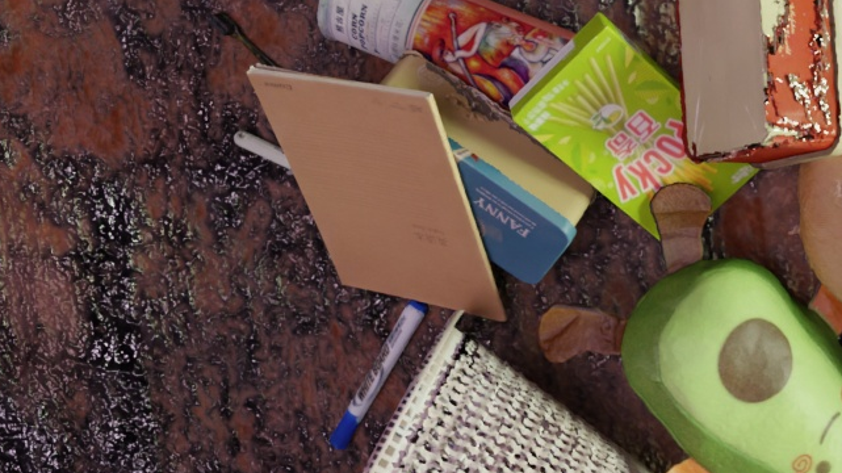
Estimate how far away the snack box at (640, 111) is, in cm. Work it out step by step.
Edges: (559, 57), (719, 208)
True span ≈ 14.3 cm
Span in the image = √((719 - 559)² + (208 - 57)²) = 220 px
Focal length ≈ 1210 px
Depth = focal length · true span / span in the image = 1210 · 14.3 / 220 = 78.7 cm
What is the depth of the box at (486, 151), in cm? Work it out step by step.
Edges: (382, 80), (571, 243)
True span ≈ 17.2 cm
Span in the image = √((571 - 382)² + (243 - 80)²) = 250 px
Depth = focal length · true span / span in the image = 1210 · 17.2 / 250 = 83.2 cm
